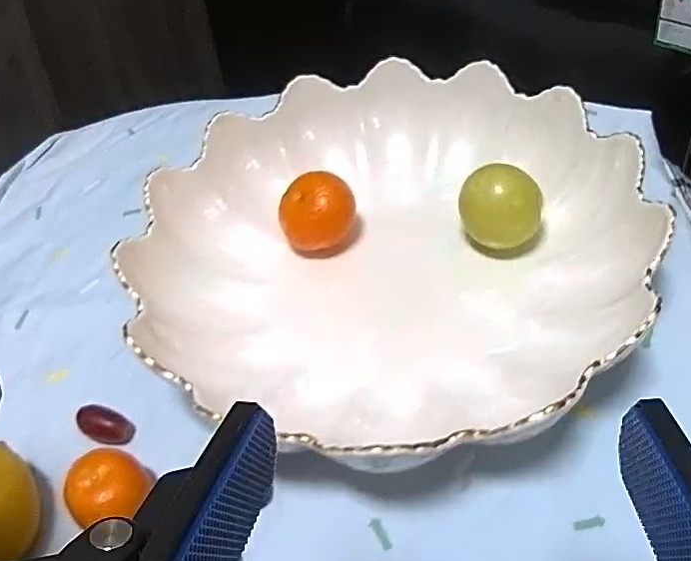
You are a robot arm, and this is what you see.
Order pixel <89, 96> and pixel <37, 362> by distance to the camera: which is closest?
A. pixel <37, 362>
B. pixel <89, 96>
A

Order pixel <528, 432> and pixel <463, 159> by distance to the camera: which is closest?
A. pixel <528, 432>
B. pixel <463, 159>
A

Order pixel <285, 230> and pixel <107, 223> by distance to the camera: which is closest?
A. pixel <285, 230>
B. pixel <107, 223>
A

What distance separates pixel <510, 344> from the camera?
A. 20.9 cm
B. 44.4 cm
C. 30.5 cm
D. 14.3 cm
C

